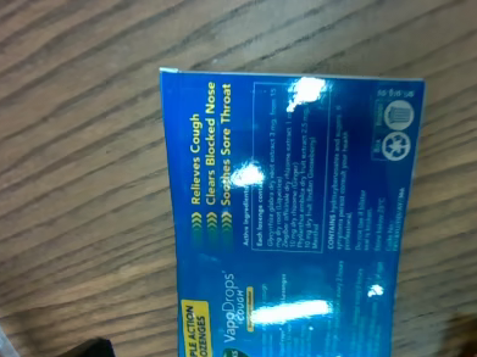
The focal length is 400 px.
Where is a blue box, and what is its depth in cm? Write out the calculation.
Location: (292, 145)
Edge pixels: (175, 222), (402, 231)
Apparent size = sqrt((402 - 175)**2 + (231 - 222)**2) = 227 px
Physical size ~ 7.6 cm
Depth = focal length * physical size / apparent size = 400 * 7.6 / 227 = 13.4 cm
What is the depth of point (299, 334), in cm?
14.5
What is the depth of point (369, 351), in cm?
14.7
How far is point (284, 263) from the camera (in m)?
0.14
